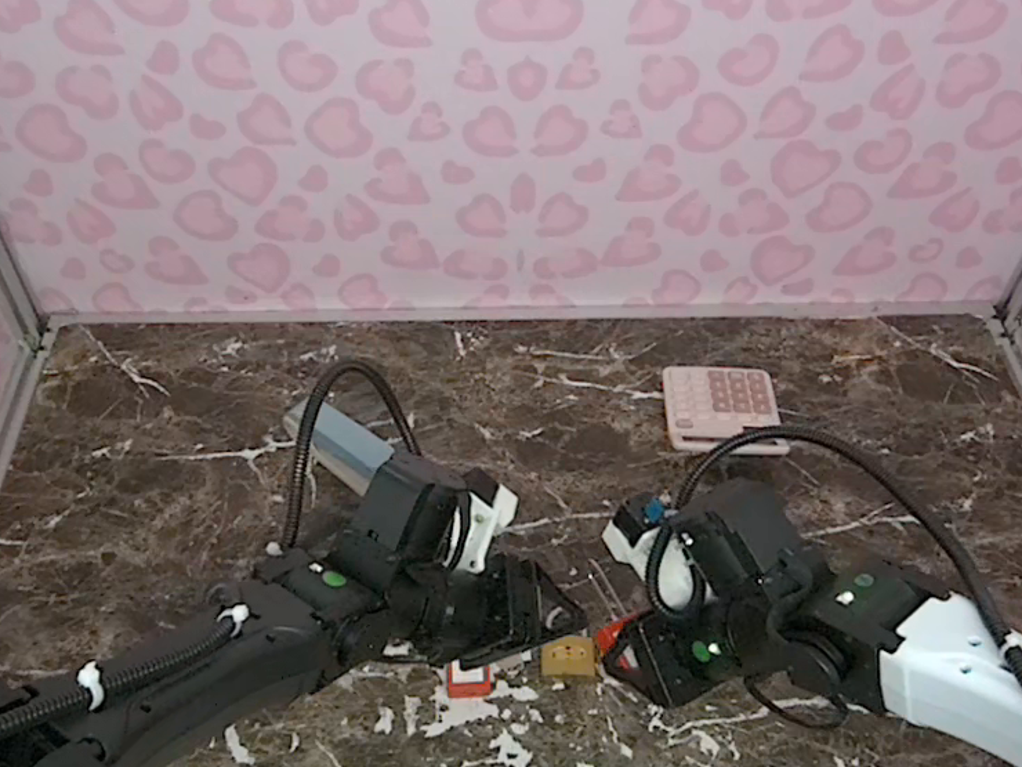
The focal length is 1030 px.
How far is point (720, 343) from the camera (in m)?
1.206
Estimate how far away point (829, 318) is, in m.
1.223
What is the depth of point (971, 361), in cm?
118.9
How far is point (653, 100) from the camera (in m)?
1.057
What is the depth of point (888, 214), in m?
1.165
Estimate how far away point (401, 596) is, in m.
0.709
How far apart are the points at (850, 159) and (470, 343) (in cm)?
46.2
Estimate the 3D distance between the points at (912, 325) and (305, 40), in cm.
76.1
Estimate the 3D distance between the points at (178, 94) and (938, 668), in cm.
86.2
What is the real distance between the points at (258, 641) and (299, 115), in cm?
65.0
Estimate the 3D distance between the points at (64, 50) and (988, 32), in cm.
89.0
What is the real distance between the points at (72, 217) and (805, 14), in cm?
80.3
